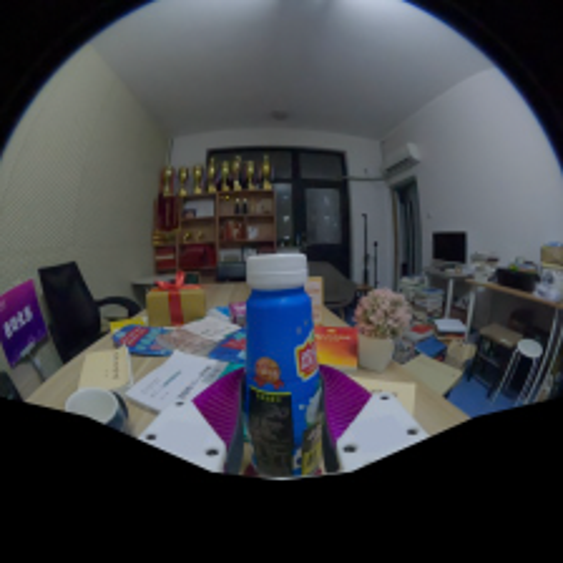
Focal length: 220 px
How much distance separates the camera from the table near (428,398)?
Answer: 0.278 m
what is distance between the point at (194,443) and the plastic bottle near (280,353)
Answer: 0.058 m
